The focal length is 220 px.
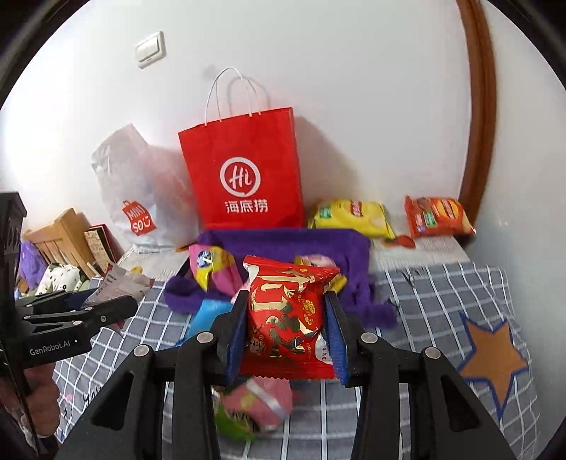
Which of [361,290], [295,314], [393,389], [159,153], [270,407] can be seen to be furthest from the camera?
[159,153]

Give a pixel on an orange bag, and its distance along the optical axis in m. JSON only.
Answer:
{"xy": [435, 215], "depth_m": 0.432}

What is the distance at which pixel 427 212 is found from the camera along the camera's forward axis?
43.8 cm

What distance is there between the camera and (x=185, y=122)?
429mm

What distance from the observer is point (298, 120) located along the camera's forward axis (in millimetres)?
425

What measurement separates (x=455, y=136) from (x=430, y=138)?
8.0 cm

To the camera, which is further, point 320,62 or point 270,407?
point 320,62

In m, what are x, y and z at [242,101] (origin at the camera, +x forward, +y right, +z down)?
(0.401, -0.099, -0.306)

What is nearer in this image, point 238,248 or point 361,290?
point 361,290

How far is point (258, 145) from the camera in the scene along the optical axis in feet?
1.19

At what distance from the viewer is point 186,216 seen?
1.559 feet

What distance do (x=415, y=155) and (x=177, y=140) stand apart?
58.7 centimetres

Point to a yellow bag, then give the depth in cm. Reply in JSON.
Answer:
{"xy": [350, 215], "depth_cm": 46.0}

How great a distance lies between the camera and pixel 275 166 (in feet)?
1.26

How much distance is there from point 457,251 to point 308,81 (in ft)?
1.62

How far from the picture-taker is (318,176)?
0.50 m

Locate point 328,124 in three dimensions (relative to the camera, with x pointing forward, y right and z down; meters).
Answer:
(0.424, 0.090, -0.253)

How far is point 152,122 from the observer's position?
42.3 centimetres

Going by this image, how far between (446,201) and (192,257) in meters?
0.60
